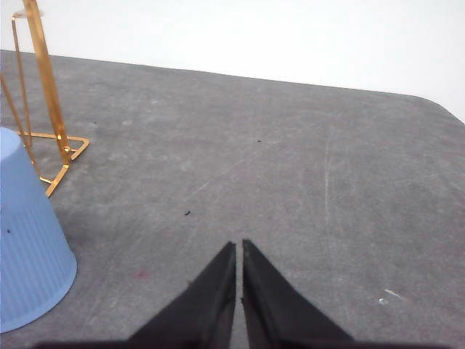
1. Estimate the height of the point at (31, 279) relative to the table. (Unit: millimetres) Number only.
30
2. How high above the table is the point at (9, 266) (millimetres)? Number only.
47
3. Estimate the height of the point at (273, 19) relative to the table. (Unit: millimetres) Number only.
118
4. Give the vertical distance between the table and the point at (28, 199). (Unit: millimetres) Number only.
80
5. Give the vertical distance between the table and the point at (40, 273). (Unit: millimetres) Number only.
29
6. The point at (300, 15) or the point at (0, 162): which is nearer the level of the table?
point at (0, 162)
